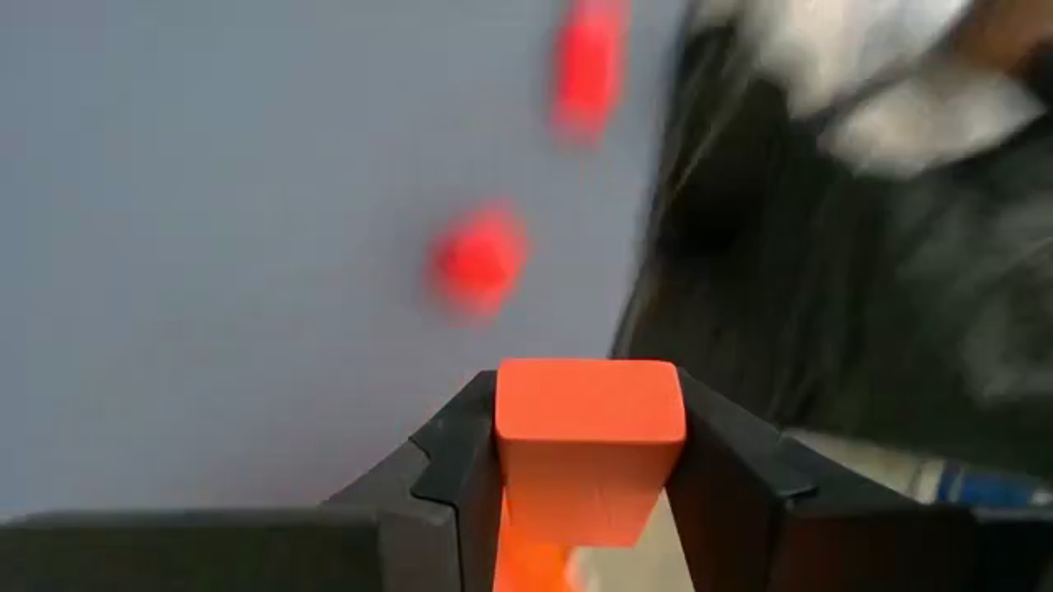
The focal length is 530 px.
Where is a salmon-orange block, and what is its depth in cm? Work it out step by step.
Position in the image: (588, 443)
Edge pixels: (500, 453), (680, 453)
Apparent size = 680 - 500 = 180 px
Actual size: about 2.7 cm
Depth = focal length * actual size / apparent size = 530 * 2.7 / 180 = 8.0 cm
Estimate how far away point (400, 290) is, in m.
0.233
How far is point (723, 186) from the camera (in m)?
0.340
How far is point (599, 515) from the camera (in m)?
0.098
